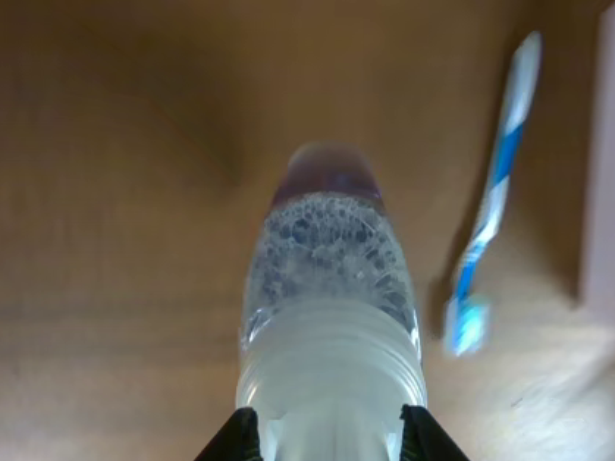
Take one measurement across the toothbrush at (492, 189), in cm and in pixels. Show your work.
Actual span ≈ 18.8 cm
Edge pixels: (460, 353), (521, 42)
Span in pixels = √((521 - 460)² + (353 - 42)²) = 317 px
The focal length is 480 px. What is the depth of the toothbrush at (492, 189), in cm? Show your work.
Depth = focal length · actual span / span in pixels = 480 · 18.8 / 317 = 28.5 cm
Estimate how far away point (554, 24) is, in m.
0.28
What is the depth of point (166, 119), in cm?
26.5
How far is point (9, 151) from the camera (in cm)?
25.9
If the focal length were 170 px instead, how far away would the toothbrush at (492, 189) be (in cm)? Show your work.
Depth = focal length · actual span / span in pixels = 170 · 18.8 / 317 = 10.1 cm
